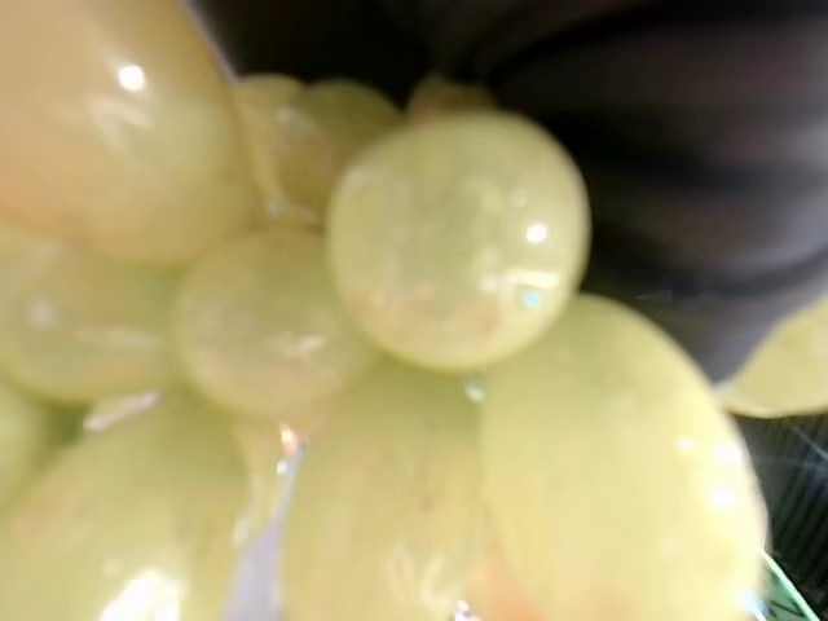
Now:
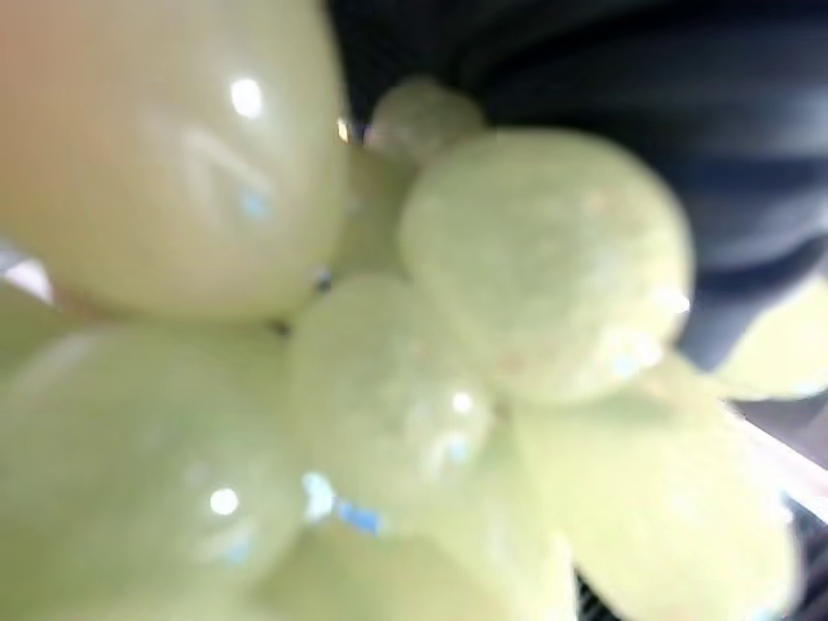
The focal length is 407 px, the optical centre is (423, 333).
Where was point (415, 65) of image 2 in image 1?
on the gripper
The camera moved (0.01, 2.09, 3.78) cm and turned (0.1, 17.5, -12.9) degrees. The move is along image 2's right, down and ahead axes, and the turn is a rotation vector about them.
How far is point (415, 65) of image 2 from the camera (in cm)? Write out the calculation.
Match in image 1: it moves with the camera, so can't triangulate
Estimated depth ≈ 6.0 cm
